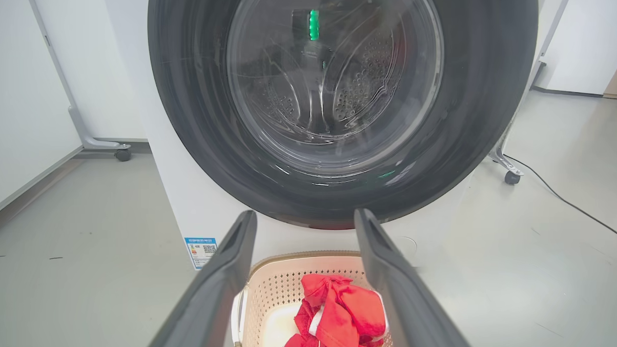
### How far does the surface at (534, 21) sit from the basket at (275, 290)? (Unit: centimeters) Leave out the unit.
54.4

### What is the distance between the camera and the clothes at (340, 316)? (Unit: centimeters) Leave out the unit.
36.5

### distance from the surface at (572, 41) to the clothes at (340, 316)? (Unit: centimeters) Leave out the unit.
344.3

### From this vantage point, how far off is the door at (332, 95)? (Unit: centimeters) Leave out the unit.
40.6

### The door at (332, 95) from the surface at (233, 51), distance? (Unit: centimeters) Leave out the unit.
16.2

